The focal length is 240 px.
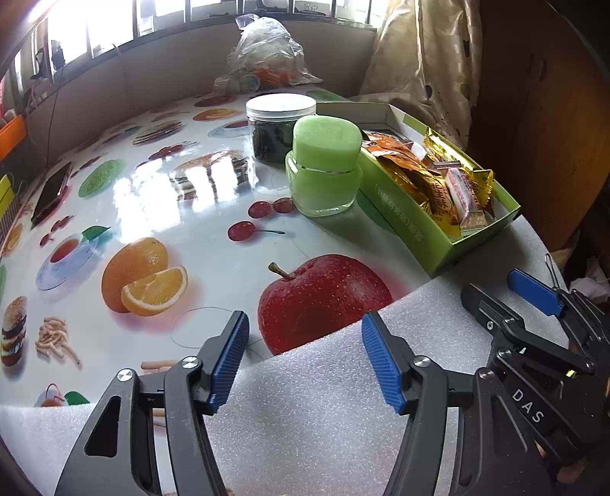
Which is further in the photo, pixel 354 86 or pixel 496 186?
pixel 354 86

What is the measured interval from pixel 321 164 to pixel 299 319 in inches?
3.81

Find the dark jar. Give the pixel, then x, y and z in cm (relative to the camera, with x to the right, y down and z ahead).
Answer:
(273, 126), at (-2.7, -11.8, 18.8)

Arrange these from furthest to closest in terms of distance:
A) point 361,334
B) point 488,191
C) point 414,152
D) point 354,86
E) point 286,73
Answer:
point 354,86
point 286,73
point 414,152
point 488,191
point 361,334

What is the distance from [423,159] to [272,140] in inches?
6.21

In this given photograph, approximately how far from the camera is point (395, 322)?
12.4 centimetres

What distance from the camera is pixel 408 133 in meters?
0.278

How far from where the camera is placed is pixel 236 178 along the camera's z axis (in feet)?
0.685

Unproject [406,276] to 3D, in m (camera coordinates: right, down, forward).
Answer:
(0.071, 0.014, 0.152)

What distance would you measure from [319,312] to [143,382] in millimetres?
101

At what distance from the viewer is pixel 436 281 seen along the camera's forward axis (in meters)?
0.143

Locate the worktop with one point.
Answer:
(153, 198)

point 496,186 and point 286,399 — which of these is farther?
point 496,186

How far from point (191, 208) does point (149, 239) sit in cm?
4.5

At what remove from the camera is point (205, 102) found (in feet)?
1.295

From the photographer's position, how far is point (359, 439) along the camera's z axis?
8.6 cm

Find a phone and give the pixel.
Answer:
(50, 193)

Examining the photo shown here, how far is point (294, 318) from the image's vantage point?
0.132m

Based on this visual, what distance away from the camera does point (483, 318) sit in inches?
4.25

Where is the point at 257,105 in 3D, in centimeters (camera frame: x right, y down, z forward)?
(-4.4, -14.3, 18.7)

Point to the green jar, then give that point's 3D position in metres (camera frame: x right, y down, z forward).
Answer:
(324, 168), at (0.014, -0.057, 0.145)
